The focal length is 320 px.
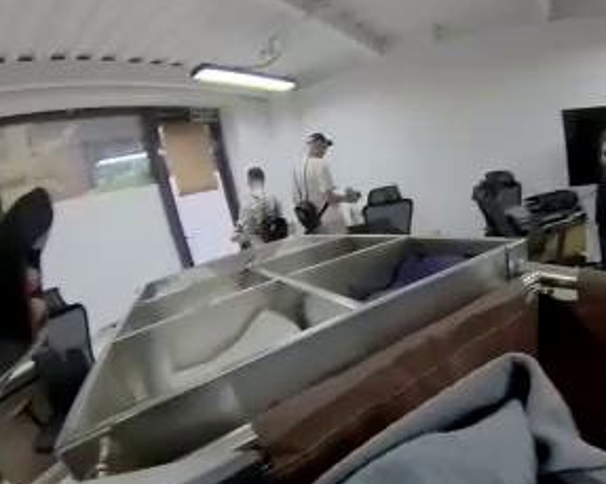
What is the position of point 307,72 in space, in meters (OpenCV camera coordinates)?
(-0.034, -2.101, 3.934)

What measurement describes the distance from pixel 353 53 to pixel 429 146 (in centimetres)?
140.2

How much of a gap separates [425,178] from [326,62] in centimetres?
181.8

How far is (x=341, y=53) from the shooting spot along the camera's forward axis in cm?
350.7

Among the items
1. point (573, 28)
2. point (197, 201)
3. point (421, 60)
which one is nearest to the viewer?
point (573, 28)

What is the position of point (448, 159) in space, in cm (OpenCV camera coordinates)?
(155.3, -96.8, 327.3)

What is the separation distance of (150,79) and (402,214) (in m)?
2.850

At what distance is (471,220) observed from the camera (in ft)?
10.565

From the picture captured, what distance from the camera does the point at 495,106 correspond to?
2851mm

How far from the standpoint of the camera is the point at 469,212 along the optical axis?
3.225m

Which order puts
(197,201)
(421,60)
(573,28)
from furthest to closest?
(197,201), (421,60), (573,28)

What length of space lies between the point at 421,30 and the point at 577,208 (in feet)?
8.782

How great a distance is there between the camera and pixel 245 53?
134.65 inches

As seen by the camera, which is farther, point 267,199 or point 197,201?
point 197,201

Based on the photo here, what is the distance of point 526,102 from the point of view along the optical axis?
2.635 metres

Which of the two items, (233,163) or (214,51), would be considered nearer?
(214,51)

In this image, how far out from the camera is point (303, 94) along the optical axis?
4333 millimetres

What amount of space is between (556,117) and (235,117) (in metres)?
3.684

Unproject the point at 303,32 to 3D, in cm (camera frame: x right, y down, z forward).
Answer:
(-10.4, -204.5, 301.1)

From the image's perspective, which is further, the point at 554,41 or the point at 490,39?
the point at 490,39

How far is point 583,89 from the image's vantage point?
223.9 centimetres

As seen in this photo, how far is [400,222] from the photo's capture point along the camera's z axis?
3035mm

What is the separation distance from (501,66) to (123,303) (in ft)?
14.990
